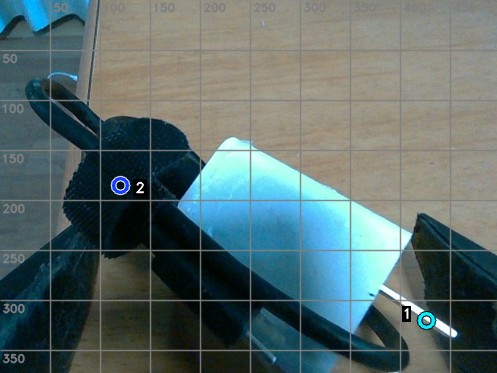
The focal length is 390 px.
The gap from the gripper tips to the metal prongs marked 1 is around 4.5 centimeters.
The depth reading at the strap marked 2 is 6.8 centimeters.
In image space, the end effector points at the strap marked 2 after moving up.
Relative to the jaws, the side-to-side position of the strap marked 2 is 2.5 centimeters to the left.
